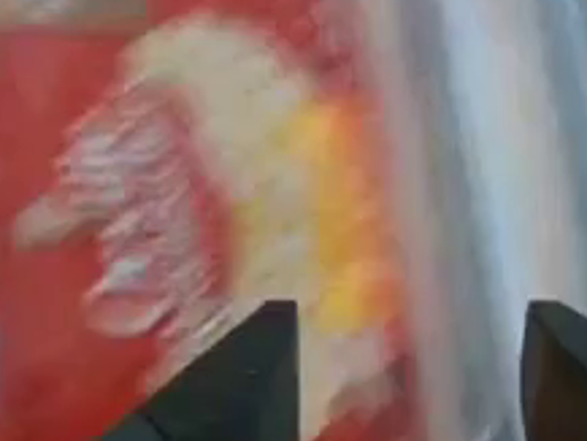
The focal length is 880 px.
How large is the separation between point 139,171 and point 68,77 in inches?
1.57

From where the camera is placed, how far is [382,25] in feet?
1.023

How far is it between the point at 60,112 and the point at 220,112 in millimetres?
52

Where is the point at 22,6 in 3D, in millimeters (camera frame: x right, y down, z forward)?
(-91, -73, 296)

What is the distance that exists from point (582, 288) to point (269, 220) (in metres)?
0.111

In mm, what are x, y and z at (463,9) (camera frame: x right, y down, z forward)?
(63, -78, 316)

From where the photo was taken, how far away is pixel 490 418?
0.288m

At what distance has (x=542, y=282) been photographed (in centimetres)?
30.0

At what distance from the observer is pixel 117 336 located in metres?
0.275

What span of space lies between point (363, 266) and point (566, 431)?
204mm

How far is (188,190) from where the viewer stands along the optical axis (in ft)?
0.950

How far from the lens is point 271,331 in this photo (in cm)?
9.6

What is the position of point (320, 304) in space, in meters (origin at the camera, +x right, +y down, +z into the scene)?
(0.009, 0.027, 0.288)

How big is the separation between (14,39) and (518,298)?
0.191 metres

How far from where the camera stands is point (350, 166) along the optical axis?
0.981 feet

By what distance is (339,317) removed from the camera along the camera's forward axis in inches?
11.35

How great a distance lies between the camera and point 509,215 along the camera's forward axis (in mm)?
303

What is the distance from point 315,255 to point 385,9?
0.310 ft
